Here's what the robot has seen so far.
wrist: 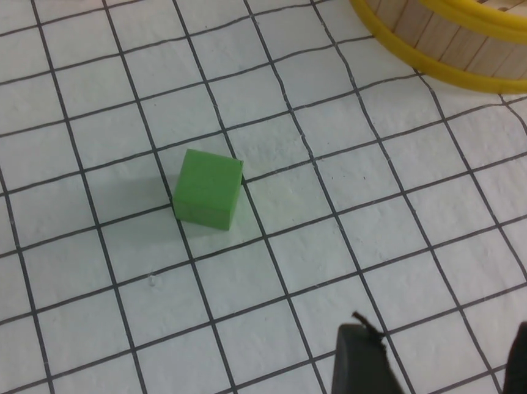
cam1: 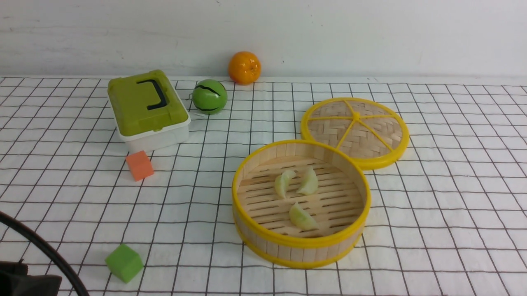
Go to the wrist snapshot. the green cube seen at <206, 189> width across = 1.5 inches.
